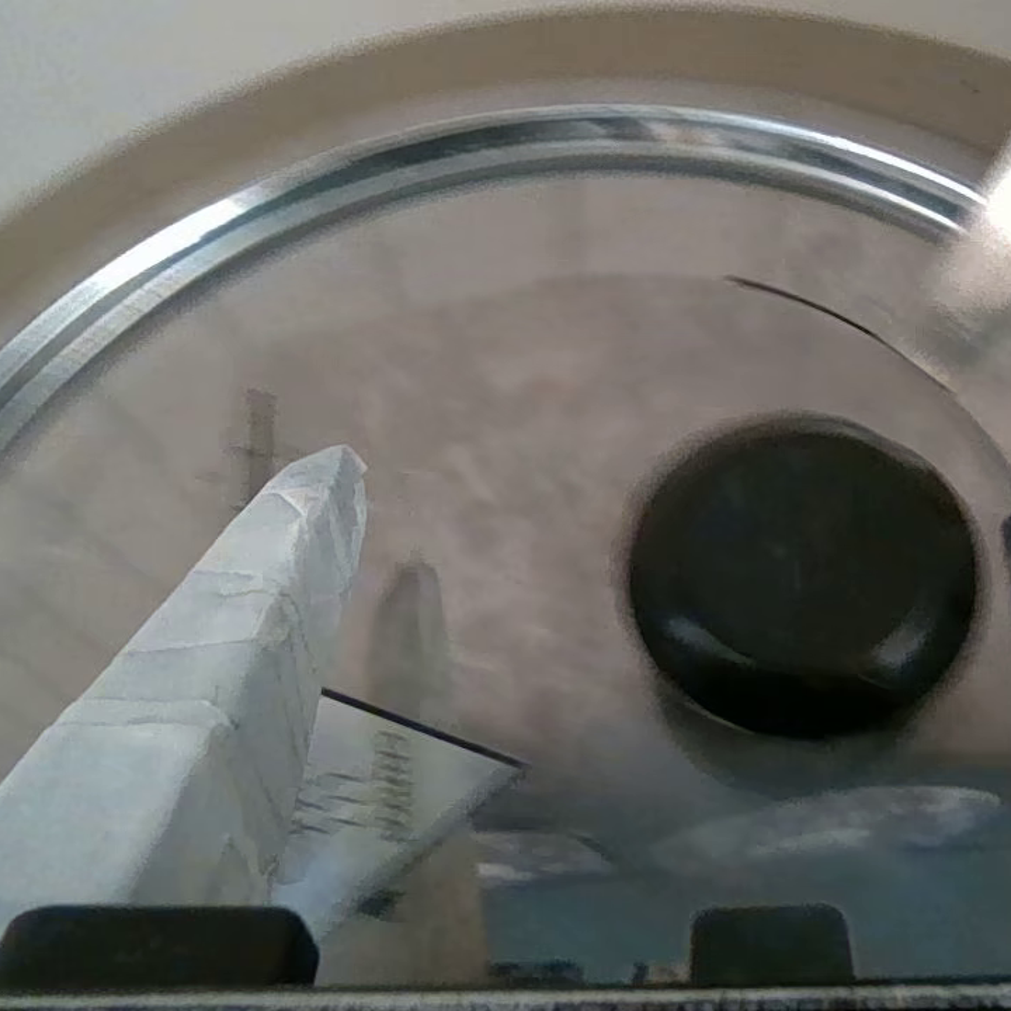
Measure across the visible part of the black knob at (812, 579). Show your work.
Physical span ≈ 4.4 cm
Endpoints: (628, 579), (978, 579)
Span in the image = 978 - 628 = 350 px
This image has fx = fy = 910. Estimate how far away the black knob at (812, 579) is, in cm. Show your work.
Depth = focal length · physical span / span in the image = 910 · 4.4 / 350 = 11.4 cm
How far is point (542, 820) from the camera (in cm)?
12.5
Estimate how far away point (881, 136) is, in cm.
17.1
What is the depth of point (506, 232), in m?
0.174
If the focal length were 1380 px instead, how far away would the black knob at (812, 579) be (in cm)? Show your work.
Depth = focal length · physical span / span in the image = 1380 · 4.4 / 350 = 17.3 cm
